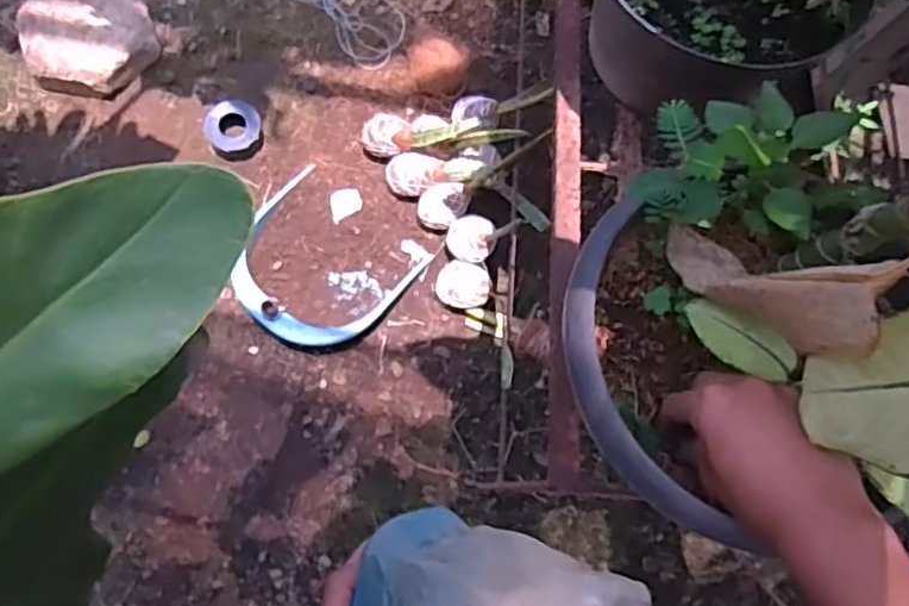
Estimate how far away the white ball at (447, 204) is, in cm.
111.0
